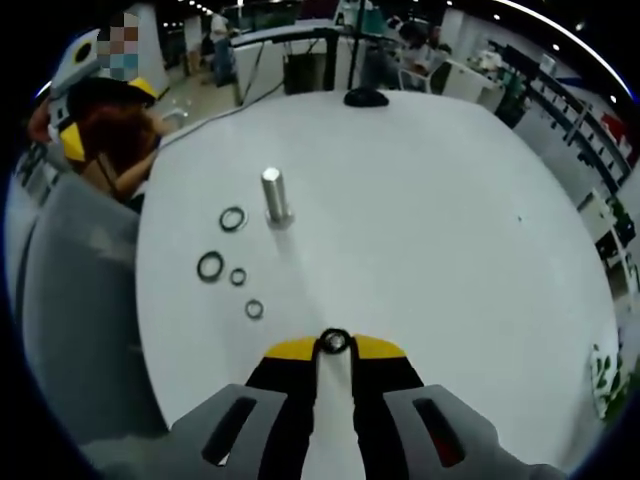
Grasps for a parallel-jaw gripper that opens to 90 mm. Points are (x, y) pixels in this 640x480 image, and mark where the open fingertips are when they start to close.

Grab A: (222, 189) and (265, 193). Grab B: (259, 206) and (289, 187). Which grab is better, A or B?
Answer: B

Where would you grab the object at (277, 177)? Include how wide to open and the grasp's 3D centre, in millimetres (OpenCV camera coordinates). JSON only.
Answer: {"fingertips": [[255, 203], [296, 193]], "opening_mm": 42, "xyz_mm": [-50, -45, 200]}

